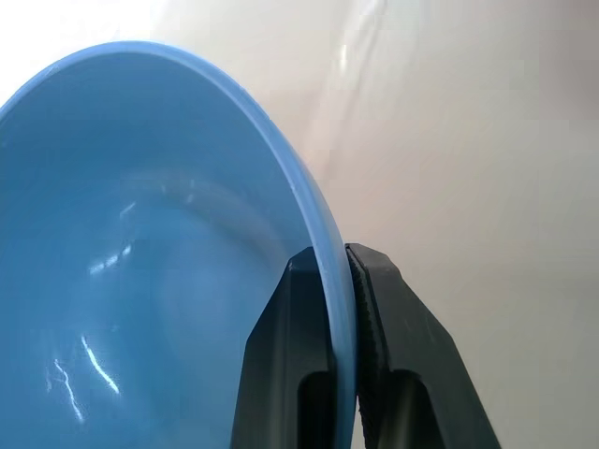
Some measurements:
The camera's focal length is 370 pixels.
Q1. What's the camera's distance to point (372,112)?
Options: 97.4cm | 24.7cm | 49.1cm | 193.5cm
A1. 24.7cm

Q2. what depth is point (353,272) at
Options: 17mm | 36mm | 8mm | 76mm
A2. 76mm

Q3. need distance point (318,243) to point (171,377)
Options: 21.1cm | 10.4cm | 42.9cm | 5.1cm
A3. 10.4cm

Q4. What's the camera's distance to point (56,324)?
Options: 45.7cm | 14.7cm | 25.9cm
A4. 14.7cm

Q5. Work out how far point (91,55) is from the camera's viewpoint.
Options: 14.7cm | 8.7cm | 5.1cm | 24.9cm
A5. 8.7cm

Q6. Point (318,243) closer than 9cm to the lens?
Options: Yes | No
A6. Yes

